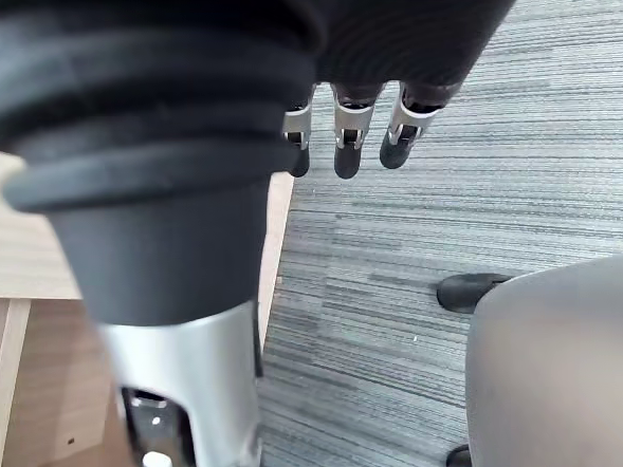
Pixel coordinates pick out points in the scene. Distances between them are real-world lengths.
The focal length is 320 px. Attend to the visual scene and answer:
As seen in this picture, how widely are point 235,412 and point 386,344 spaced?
0.578m

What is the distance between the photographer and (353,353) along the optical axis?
0.610 meters

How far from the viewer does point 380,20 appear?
0.057 metres

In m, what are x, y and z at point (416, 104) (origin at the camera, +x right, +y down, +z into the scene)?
(0.039, -0.049, 0.124)

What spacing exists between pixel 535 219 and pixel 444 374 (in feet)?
0.992

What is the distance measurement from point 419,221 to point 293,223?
266 mm

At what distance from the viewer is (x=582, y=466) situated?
0.501 ft

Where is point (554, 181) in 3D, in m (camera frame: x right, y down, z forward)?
(0.401, -0.086, 0.544)

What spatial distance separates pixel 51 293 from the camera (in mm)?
281

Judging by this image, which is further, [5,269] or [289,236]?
[289,236]

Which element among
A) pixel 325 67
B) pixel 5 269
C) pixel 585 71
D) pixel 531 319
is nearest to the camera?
pixel 325 67

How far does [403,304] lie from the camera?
59.4cm

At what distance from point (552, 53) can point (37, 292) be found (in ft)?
2.697

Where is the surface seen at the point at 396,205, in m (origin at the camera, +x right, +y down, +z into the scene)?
(0.166, -0.055, 0.637)

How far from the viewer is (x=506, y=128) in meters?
0.588

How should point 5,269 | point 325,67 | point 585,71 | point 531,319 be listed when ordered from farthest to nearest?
1. point 585,71
2. point 5,269
3. point 531,319
4. point 325,67

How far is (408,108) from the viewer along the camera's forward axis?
5.15 inches

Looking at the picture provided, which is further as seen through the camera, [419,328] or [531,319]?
[419,328]

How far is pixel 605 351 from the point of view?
0.164 metres

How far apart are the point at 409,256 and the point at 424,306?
0.316 ft

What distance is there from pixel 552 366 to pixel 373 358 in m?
0.446

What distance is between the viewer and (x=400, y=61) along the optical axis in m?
0.071

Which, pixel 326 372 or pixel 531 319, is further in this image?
pixel 326 372
